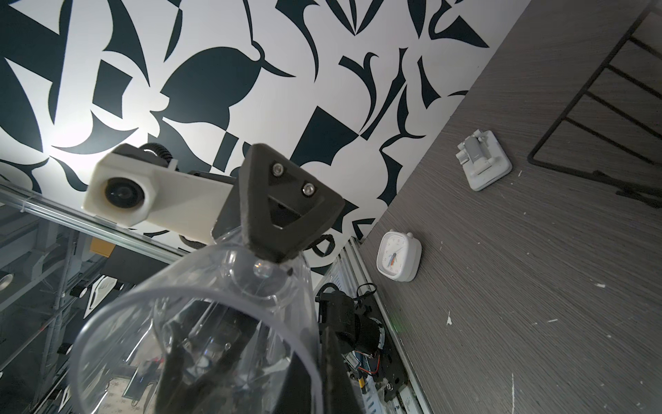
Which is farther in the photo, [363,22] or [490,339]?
[363,22]

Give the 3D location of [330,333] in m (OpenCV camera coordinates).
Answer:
(0.005, 0.044, 0.089)

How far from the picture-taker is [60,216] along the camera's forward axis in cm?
59.8

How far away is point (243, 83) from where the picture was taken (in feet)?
1.787

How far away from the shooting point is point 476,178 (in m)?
0.415

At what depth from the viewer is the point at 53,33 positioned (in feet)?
1.533

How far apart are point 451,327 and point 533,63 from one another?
0.464 m

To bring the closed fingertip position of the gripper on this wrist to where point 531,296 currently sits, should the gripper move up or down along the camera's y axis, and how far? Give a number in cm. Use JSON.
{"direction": "down", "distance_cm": 5.3}

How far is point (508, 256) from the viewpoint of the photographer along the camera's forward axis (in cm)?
33.5

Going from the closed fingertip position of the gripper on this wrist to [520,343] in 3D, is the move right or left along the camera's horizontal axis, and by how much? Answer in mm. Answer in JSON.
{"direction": "right", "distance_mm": 253}

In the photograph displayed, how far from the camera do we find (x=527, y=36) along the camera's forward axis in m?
0.459

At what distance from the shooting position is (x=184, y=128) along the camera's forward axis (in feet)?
1.857

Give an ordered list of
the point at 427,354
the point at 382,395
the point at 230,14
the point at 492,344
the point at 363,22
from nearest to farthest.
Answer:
the point at 492,344 < the point at 427,354 < the point at 382,395 < the point at 230,14 < the point at 363,22

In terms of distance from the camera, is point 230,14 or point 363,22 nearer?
point 230,14

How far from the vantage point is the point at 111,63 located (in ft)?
1.632

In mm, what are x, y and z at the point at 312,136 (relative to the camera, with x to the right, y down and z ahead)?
(-9, -180, 616)

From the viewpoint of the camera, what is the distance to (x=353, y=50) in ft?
1.796

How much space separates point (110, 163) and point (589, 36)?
2.045ft

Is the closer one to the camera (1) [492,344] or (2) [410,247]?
(1) [492,344]

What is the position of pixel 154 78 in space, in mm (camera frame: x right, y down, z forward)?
(-360, -275, 518)

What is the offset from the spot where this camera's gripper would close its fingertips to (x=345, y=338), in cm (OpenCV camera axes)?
(5.2, 16.3, 31.4)

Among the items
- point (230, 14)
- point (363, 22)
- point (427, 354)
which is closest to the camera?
point (427, 354)

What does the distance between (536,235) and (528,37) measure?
39.5 centimetres

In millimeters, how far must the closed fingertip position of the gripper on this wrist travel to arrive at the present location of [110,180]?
137

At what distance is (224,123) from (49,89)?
1.191 ft

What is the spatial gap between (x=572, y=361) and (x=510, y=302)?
0.076 metres

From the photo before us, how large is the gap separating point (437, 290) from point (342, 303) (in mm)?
171
